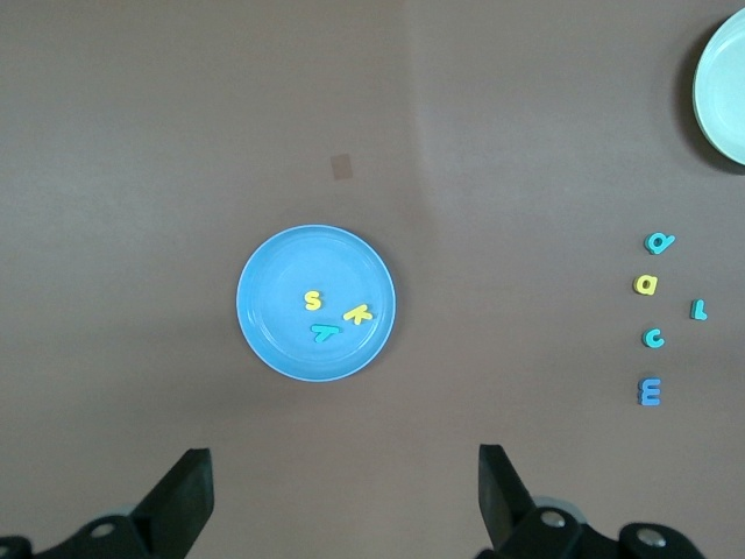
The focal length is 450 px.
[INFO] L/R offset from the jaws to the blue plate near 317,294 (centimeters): left by 7
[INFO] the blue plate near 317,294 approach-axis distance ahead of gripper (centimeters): 42
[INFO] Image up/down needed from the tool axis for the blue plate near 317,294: up
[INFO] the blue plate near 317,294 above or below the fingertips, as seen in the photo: above
